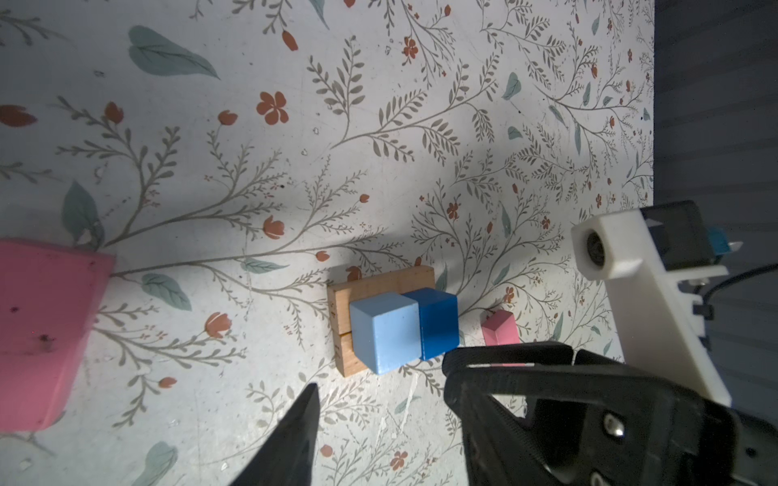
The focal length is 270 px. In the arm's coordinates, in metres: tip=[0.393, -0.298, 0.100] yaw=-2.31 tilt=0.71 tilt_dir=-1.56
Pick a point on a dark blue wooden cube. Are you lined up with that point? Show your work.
Dark blue wooden cube: at (438, 321)
Going straight down, the gripper lands at: (313, 333)
Gap right in the image ≈ 0.061 m
Gap up in the image ≈ 0.007 m
Image right, in the arm's axes = (cos(yaw), sin(yaw)) = (cos(-2.31), sin(-2.31)) = (-0.674, -0.739)
Image up, in the arm's axes = (-sin(yaw), cos(yaw)) = (0.739, -0.674)
Move = gap right × image right + gap up × image up = 0.061 × (-0.674, -0.739) + 0.007 × (0.739, -0.674) = (-0.036, -0.050) m
Goal = tip + move = (0.393, -0.298) + (-0.036, -0.050) = (0.357, -0.348) m
Distance to move = √((-0.036)² + (-0.050)²) = 0.062 m
Lined up (within 0.02 m)? 0.062 ≥ 0.02, so no
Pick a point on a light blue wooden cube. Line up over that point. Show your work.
Light blue wooden cube: at (385, 336)
Going straight down, the gripper lands at: (313, 333)
Gap right in the image ≈ 0.024 m
Gap up in the image ≈ 0.006 m
Image right, in the arm's axes = (cos(yaw), sin(yaw)) = (cos(-2.31), sin(-2.31)) = (-0.674, -0.739)
Image up, in the arm's axes = (-sin(yaw), cos(yaw)) = (0.739, -0.674)
Move = gap right × image right + gap up × image up = 0.024 × (-0.674, -0.739) + 0.006 × (0.739, -0.674) = (-0.012, -0.022) m
Goal = tip + move = (0.393, -0.298) + (-0.012, -0.022) = (0.381, -0.320) m
Distance to move = √((-0.012)² + (-0.022)²) = 0.025 m
Lined up already (within 0.02 m)? 0.025 ≥ 0.02, so no
